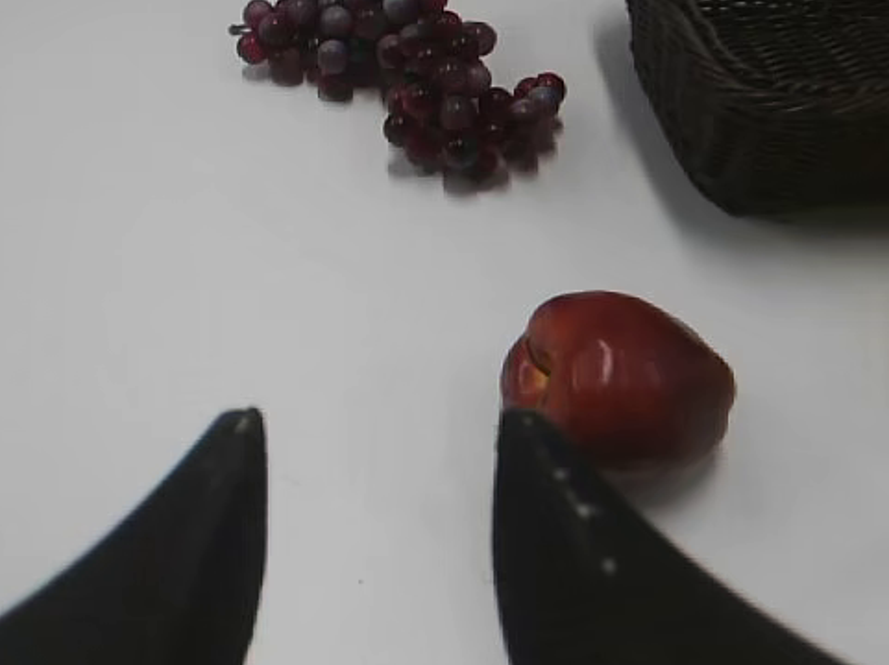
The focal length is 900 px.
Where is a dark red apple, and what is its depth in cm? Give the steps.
Location: (631, 385)
Opposite edges: (529, 326), (717, 442)
Apparent size = sqrt((717 - 529)**2 + (442 - 326)**2) = 221 px
Actual size ~ 8.2 cm
Distance = focal length * actual size / apparent size = 900 * 8.2 / 221 = 33.4 cm
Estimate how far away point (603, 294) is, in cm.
36.5
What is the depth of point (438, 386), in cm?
39.8
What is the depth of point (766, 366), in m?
0.406
